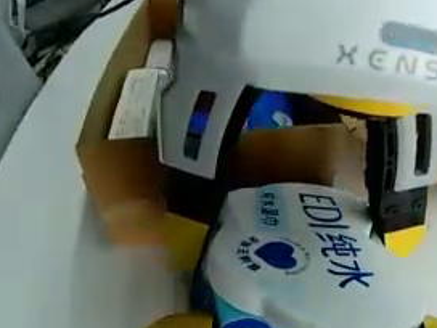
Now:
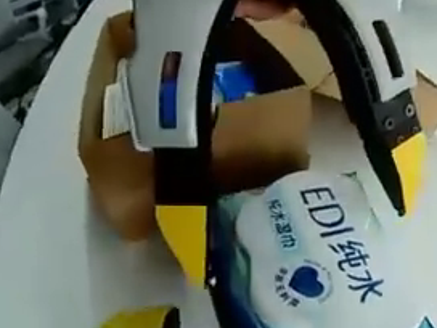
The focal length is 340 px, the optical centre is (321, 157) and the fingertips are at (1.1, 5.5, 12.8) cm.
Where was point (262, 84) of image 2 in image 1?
[297, 111]
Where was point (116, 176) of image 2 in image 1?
[115, 182]
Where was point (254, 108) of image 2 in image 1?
[280, 138]
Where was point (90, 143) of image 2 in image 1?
[91, 144]
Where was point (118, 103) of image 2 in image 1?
[140, 91]
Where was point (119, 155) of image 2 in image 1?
[125, 160]
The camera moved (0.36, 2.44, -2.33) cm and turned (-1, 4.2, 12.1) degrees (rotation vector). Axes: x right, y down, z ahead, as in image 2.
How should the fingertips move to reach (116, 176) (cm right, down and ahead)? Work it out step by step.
In image 1: (115, 182)
Lens distortion: too large to triangulate
Depth by eye: about 17.9 cm
Right of the camera: about -12.4 cm
Down from the camera: about 1.1 cm
From the fingertips = (right, down, depth) - fingertips = (-12.4, 1.1, 17.9) - (1.1, 5.5, 12.8) = (-13.5, -4.4, 5.1) cm
Would closing now pinch that exact spot? no
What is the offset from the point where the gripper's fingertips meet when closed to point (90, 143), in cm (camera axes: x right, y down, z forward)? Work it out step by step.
In image 1: (91, 144)
Lens distortion: too large to triangulate
Depth by eye: about 16.2 cm
Right of the camera: about -13.2 cm
Down from the camera: about -0.8 cm
From the fingertips = (right, down, depth) - fingertips = (-13.2, -0.8, 16.2) - (1.1, 5.5, 12.8) = (-14.3, -6.3, 3.4) cm
Would closing now pinch that exact spot? no
